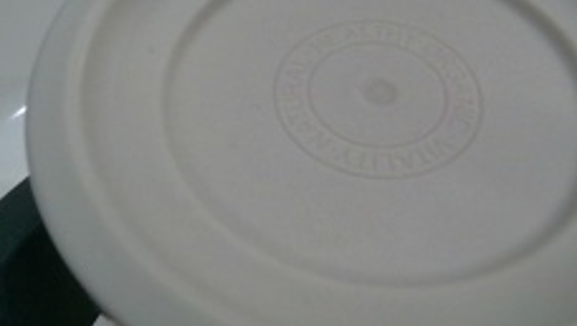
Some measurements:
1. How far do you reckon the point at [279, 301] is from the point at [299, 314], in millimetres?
roughly 3 mm
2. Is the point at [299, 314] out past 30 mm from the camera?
yes
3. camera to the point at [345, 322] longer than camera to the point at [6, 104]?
no
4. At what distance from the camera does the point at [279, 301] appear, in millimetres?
roughly 62 mm
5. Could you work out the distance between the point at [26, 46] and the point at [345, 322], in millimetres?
roughly 140 mm
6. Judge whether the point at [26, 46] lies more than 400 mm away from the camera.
no
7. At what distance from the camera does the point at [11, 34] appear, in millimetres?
roughly 155 mm
